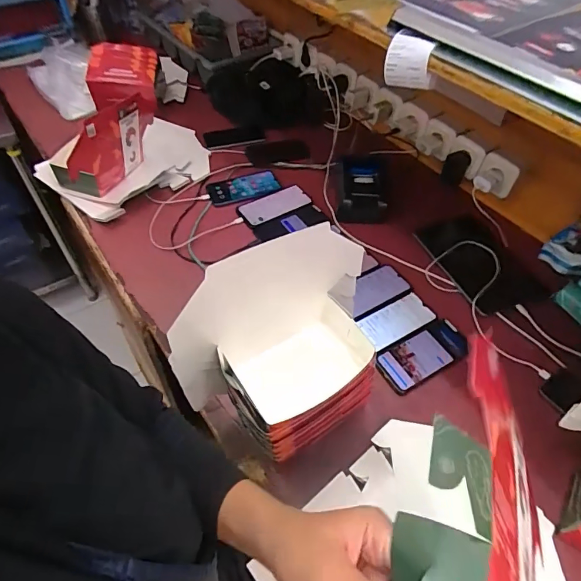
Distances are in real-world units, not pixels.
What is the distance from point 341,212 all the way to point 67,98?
892 mm

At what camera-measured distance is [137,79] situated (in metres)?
1.10

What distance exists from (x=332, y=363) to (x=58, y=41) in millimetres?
1447

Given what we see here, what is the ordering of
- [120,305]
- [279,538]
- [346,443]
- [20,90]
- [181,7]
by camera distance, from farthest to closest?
[181,7], [20,90], [120,305], [346,443], [279,538]

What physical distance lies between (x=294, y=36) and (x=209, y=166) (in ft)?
1.85

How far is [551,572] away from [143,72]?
131.3 cm

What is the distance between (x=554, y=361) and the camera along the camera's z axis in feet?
2.38

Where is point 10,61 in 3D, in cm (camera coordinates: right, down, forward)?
(-90.8, -74.3, 136.5)

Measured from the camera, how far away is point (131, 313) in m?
0.77

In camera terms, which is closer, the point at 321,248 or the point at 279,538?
the point at 279,538

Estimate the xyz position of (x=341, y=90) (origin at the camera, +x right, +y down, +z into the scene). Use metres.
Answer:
(0.143, -0.557, 1.172)

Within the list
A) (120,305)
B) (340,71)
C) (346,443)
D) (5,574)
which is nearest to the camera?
(5,574)

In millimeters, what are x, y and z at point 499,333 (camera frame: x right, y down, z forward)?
(387, 79, 781)

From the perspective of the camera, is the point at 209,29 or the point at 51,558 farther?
the point at 209,29

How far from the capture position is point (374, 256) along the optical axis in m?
0.88

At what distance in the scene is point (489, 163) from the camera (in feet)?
2.96

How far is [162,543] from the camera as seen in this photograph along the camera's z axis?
246mm

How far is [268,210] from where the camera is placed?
3.173 feet

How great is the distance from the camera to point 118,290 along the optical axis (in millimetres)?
800

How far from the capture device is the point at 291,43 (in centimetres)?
126.4

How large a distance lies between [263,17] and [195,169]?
64.8cm

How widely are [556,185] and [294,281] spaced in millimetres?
717

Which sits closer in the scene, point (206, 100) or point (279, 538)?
point (279, 538)
